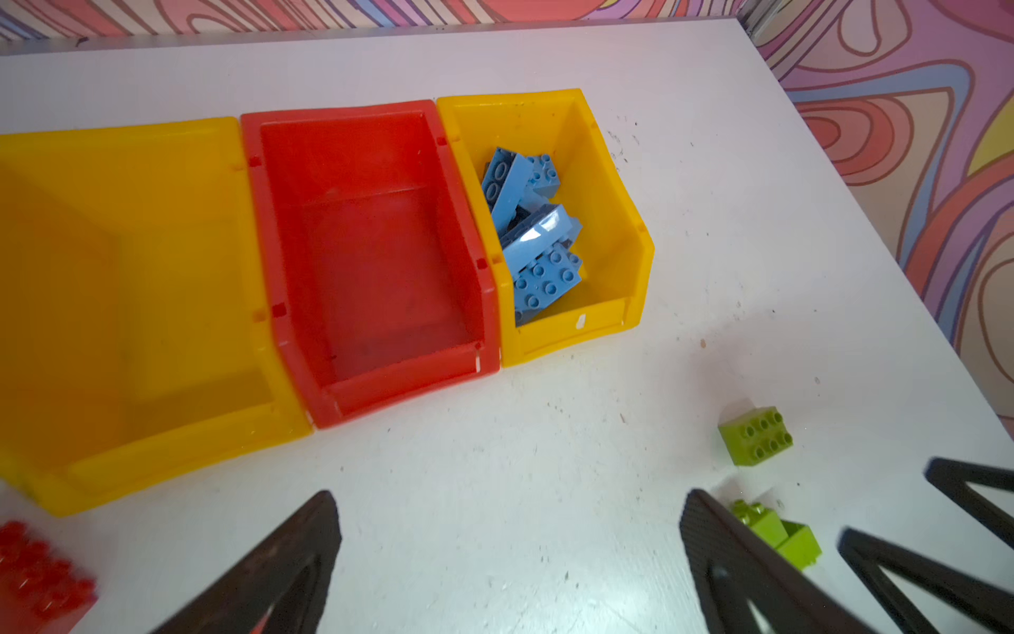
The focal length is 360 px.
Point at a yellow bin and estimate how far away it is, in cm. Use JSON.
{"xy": [146, 386], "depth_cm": 22.5}
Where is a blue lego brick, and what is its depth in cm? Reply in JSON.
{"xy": [551, 276], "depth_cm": 27.1}
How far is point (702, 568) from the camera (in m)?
0.09
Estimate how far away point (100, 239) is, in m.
0.24
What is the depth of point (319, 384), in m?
0.20
